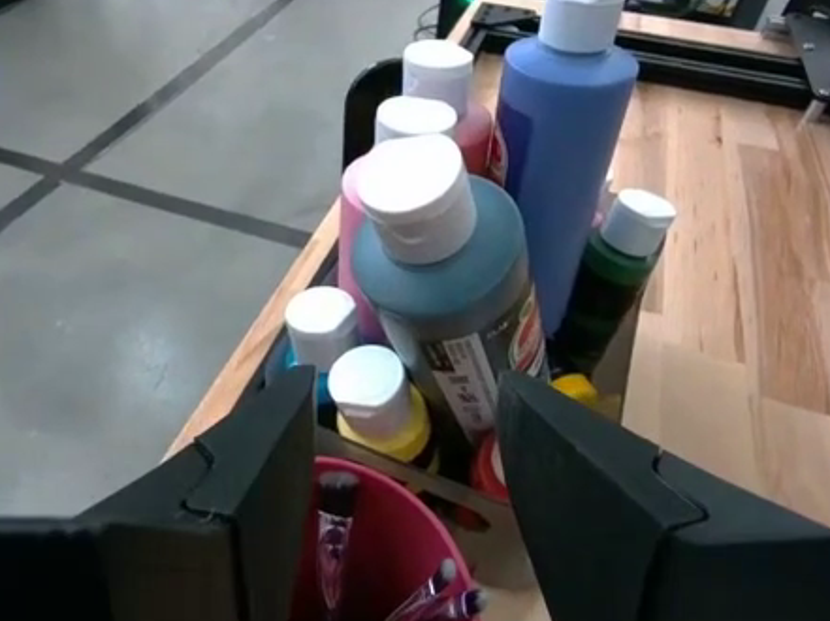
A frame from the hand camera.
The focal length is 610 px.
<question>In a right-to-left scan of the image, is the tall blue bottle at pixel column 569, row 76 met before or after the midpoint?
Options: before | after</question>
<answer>before</answer>
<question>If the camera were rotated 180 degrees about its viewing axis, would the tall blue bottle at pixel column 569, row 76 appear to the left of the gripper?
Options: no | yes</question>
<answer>yes</answer>
